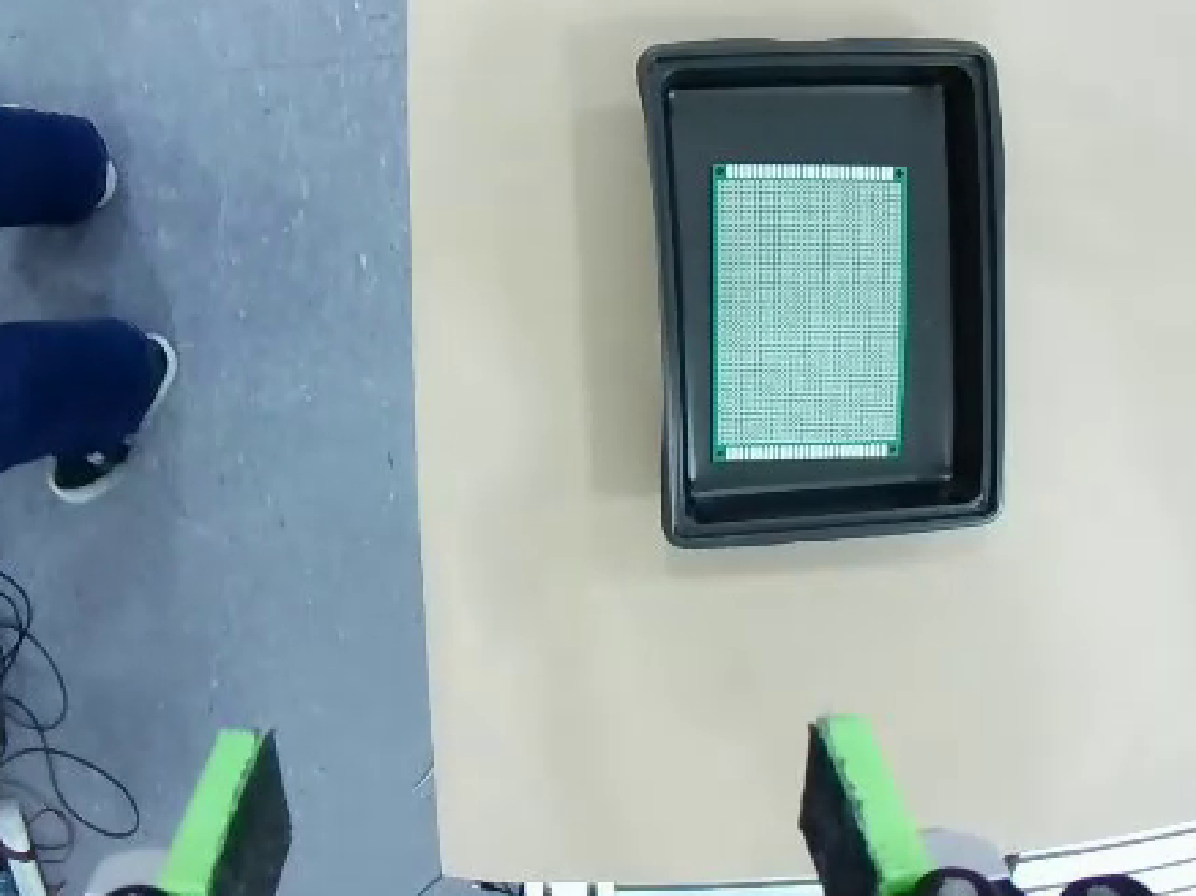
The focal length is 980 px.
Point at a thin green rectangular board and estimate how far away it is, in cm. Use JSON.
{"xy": [806, 236], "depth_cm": 37.6}
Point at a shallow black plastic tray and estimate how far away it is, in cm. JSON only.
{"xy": [727, 102], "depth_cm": 36.6}
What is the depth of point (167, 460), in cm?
134.2
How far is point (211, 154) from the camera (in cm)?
124.1
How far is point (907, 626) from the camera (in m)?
0.414
